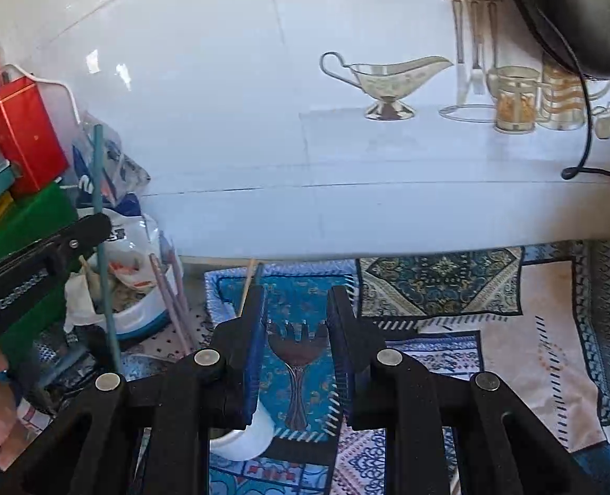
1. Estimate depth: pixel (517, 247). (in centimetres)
38.0 cm.
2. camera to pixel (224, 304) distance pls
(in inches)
Approximately 18.4 in.
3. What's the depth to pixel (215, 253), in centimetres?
51.0 cm from the camera.
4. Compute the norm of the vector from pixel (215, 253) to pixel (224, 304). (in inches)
The distance is about 3.5 in.
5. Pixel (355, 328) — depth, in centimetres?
I'd estimate 9.5 cm.
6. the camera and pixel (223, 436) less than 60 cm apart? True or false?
True
